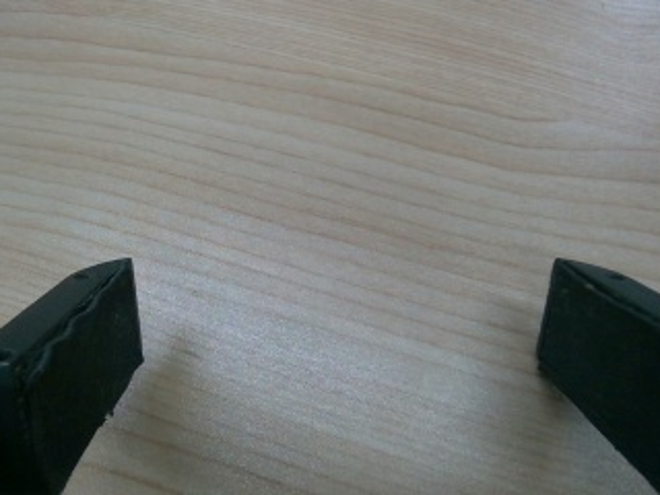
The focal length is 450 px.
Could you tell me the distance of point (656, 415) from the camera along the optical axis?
2.60 inches

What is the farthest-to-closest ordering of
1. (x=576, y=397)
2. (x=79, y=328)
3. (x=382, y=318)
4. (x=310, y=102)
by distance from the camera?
(x=310, y=102) → (x=382, y=318) → (x=576, y=397) → (x=79, y=328)

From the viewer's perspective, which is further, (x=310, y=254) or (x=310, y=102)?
(x=310, y=102)

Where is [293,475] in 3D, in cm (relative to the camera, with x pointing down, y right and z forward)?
(4.6, -0.7, 9.0)

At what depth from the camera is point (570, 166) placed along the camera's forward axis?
124 millimetres

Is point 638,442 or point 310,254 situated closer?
point 638,442

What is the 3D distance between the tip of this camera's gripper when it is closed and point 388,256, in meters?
0.015

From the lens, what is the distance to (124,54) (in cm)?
14.3

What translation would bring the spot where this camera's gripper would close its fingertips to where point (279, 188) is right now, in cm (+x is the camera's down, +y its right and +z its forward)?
(-2.4, -1.5, 0.7)

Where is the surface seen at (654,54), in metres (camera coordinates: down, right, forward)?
(-0.059, 0.099, 0.143)

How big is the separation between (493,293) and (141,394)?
0.274 feet

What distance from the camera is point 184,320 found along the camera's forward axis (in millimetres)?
103

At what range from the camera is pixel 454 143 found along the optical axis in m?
0.127

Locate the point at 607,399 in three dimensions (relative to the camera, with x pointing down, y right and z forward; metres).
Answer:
(0.025, 0.045, 0.075)

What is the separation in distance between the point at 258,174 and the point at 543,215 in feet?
0.245

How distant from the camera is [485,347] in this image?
102mm

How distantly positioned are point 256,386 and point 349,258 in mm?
37

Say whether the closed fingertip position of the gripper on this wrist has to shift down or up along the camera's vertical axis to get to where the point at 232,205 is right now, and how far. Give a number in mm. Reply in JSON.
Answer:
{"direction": "up", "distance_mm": 20}

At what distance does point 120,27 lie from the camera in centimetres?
14.9

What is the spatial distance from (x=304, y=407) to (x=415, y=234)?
0.050 metres

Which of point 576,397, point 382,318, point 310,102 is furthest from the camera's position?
point 310,102

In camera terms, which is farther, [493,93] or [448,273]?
[493,93]

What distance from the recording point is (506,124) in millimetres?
130

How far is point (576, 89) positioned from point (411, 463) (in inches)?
4.53

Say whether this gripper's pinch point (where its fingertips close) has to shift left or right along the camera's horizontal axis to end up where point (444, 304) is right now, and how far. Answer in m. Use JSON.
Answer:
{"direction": "right", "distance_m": 0.025}

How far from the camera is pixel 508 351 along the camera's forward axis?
0.102 metres

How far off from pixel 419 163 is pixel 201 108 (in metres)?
0.067
